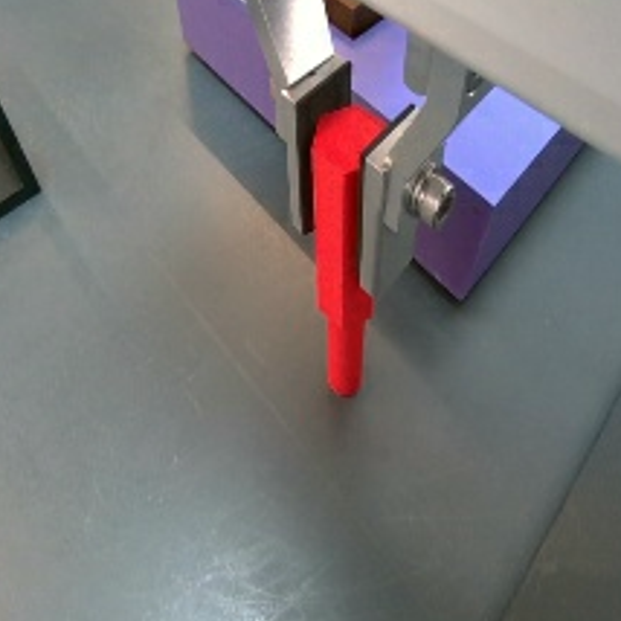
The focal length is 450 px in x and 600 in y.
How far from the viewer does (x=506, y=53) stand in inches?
2.67

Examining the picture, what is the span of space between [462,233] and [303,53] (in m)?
0.100

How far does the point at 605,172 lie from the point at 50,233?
31.9 cm

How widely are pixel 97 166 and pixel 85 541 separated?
162 mm

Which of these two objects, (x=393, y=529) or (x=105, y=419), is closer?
(x=393, y=529)

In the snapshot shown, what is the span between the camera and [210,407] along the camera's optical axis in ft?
0.656

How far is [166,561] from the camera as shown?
0.563 feet

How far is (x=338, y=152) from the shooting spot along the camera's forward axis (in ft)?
0.429

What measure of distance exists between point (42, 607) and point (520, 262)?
0.244 metres

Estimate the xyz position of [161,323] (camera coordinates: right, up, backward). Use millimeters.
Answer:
(-71, -5, -219)

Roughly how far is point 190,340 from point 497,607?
0.155 m

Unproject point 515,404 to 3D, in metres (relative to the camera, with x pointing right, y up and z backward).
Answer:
(0.093, -0.032, -0.201)

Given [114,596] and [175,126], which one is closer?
[114,596]

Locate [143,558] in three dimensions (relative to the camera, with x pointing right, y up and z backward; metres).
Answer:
(-0.064, -0.071, -0.172)

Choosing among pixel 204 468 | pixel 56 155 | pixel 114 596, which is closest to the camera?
pixel 114 596

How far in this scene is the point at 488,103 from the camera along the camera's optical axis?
0.208 m

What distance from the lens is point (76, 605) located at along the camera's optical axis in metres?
0.165

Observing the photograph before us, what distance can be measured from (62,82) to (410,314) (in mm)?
251

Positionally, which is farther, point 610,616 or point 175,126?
point 175,126

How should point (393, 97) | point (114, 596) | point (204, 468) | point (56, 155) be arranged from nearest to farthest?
point (114, 596)
point (204, 468)
point (393, 97)
point (56, 155)

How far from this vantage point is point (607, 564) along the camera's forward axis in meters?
0.145

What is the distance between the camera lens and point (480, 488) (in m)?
0.184

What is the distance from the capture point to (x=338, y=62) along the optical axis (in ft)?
0.457
